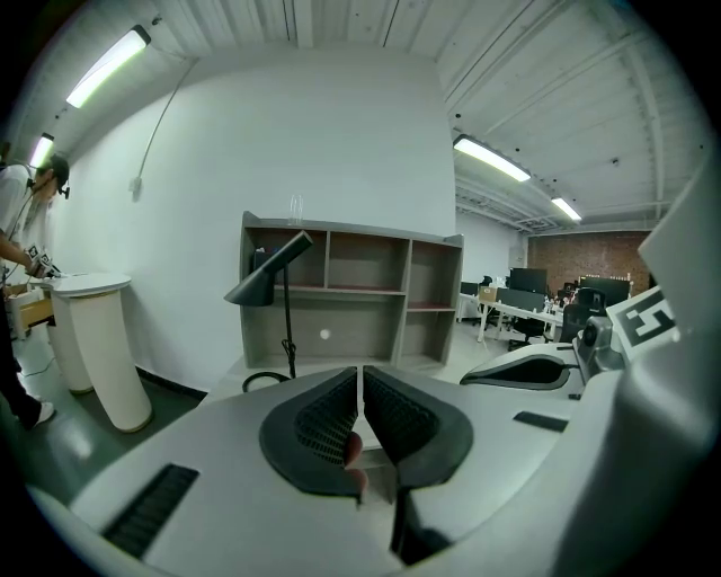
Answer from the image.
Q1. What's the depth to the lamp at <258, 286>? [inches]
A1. 16.9 inches.

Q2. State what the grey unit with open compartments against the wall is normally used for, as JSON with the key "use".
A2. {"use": "storing or displaying items"}

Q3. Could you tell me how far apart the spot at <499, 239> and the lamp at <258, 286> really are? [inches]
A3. Approximately 214.0 inches.

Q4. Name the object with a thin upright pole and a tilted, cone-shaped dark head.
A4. A desk lamp

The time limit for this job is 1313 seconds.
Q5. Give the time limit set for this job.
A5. 1313 seconds

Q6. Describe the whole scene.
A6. A gripper with dark, textured fingers faces a grey shelf unit with open compartments against a white wall. A person stands by a white pedestal on the left, and an office area with desks, monitors and a brick wall is on the right. Long bright lights hang from the white ceiling.

